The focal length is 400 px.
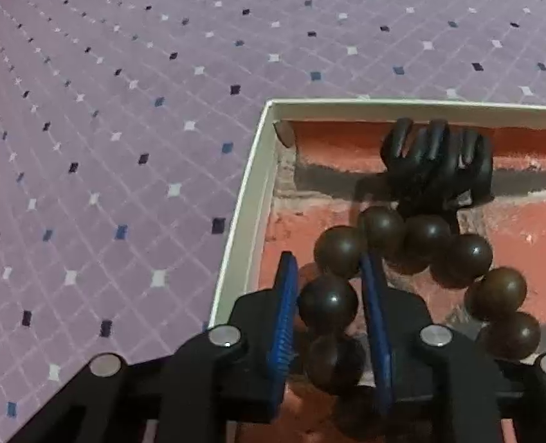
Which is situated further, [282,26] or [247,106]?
[282,26]

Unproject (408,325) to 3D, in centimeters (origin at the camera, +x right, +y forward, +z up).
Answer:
(2.9, 8.2, -2.4)

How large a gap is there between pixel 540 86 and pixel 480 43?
56 millimetres

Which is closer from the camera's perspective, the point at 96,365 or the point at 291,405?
the point at 96,365

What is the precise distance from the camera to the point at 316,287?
0.137 m

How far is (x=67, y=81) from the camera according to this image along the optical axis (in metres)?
0.299

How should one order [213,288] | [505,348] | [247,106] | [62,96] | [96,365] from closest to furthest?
[96,365]
[505,348]
[213,288]
[247,106]
[62,96]

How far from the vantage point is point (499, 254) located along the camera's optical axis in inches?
6.05

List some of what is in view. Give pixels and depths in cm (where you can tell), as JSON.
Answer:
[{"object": "bead bracelet", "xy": [428, 244]}, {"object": "tray", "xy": [242, 212], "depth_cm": 15.2}]

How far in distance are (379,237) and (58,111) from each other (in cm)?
26.2

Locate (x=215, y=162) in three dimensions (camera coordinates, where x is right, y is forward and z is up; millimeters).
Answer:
(-32, 213, 31)

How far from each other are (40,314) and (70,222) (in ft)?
0.187

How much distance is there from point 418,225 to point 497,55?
16.3 centimetres

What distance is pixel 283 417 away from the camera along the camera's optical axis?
138 millimetres

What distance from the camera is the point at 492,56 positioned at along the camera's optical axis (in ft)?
0.727

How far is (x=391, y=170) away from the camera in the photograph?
0.156 meters

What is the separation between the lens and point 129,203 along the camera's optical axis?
0.208 meters

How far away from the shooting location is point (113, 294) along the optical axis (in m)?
0.180
